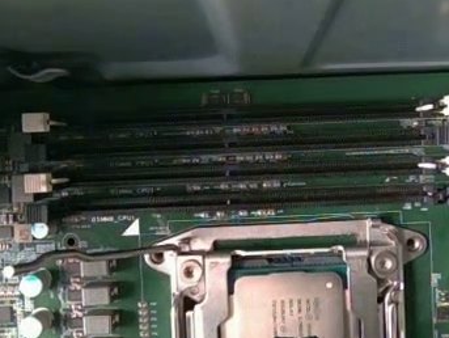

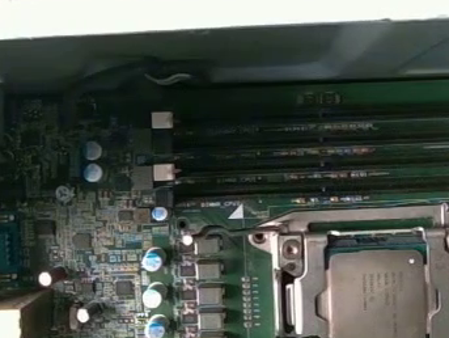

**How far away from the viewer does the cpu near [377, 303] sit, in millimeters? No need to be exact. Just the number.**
209

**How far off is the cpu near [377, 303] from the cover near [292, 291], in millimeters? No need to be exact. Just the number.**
35

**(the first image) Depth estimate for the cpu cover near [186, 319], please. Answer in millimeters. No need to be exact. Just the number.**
190

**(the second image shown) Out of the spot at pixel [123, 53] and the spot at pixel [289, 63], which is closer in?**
spot at pixel [123, 53]

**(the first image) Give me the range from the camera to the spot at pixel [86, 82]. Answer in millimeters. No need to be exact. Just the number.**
193

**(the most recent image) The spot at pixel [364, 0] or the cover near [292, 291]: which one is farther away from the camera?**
cover near [292, 291]

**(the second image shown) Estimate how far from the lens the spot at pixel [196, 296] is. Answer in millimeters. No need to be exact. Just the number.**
219

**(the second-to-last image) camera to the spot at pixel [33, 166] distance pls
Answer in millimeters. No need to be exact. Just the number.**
194

